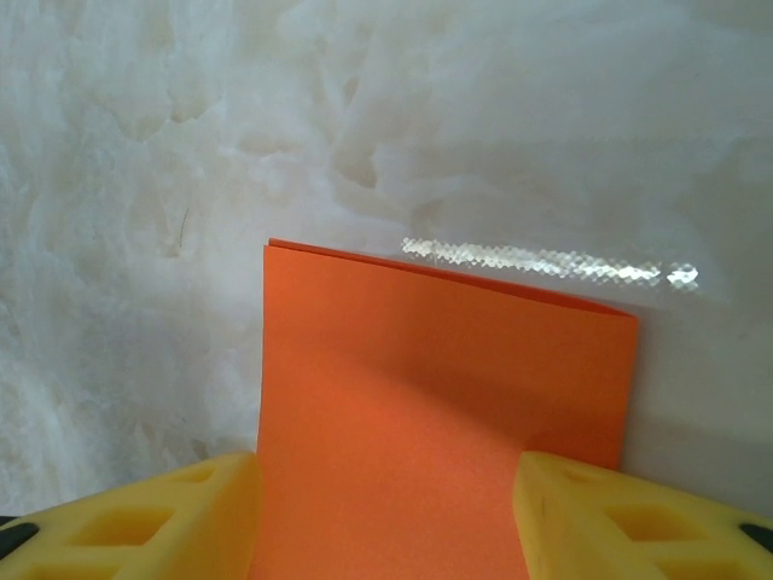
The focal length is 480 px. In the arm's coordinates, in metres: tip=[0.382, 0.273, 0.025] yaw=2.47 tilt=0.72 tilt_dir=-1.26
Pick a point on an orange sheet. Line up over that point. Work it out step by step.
Orange sheet: at (412, 377)
Spot straight below the gripper: (426, 451)
Error right in the picture ≈ -0.002 m
Error up in the picture ≈ 0.016 m
Picture right, in the arm's axes = (cos(yaw), sin(yaw)) = (cos(2.47), sin(2.47)) = (-0.783, 0.622)
Picture up, in the arm's axes = (-sin(yaw), cos(yaw)) = (-0.622, -0.783)
Move = error right * picture right + error up * picture up = -0.002 * (-0.783, 0.622) + 0.016 * (-0.622, -0.783) = (-0.008, -0.014) m
New position = tip + move = (0.382, 0.273) + (-0.008, -0.014) = (0.374, 0.259) m
Distance to move = sqrt((-0.008)^2 + (-0.014)^2) = 0.016 m
Already lined up (within 0.02 m)? 0.016 < 0.02, so yes
